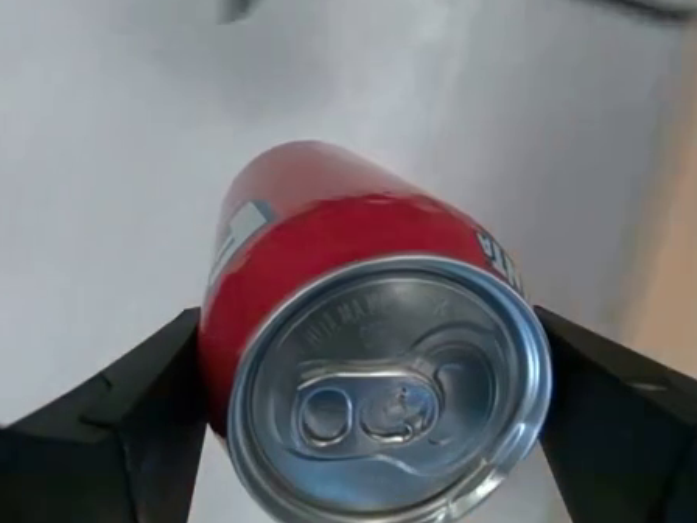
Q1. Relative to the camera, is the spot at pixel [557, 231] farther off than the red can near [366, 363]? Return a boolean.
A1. true

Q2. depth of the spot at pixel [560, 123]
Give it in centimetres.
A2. about 35cm

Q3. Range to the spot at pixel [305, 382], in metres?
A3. about 0.08m

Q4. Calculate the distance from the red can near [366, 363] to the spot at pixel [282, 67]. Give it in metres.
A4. about 0.28m

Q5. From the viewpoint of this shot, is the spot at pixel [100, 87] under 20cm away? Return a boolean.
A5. false

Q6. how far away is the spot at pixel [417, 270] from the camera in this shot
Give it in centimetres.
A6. about 8cm

